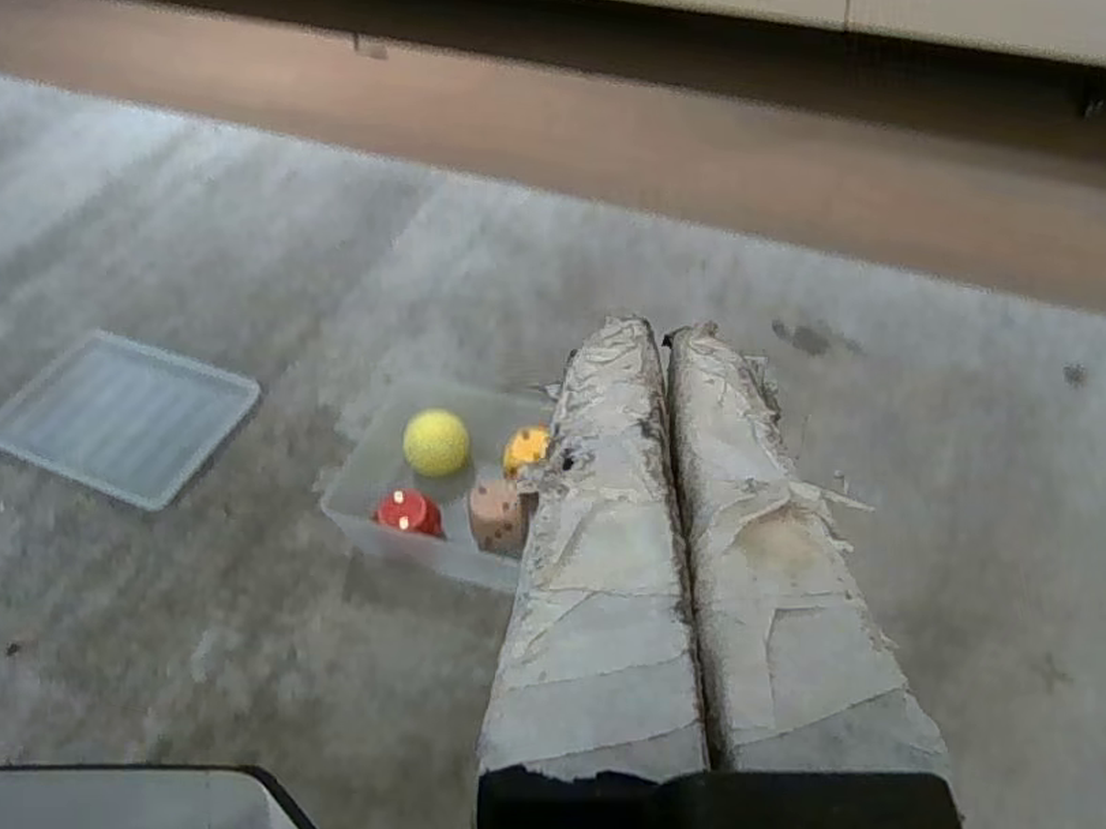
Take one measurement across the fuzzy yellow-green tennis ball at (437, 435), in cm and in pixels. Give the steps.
Real size ~ 6.7 cm
Edge pixels: (437, 409), (437, 476)
Apparent size = 476 - 409 = 67 px
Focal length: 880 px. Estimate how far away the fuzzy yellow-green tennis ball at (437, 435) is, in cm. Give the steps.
Distance from the camera = focal length * real size / apparent size = 880 * 6.7 / 67 = 88.0 cm
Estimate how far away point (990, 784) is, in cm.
67.8
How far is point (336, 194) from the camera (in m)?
1.245
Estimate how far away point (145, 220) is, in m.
1.237
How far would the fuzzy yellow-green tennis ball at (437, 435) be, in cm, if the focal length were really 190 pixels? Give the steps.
Distance from the camera = focal length * real size / apparent size = 190 * 6.7 / 67 = 19.0 cm
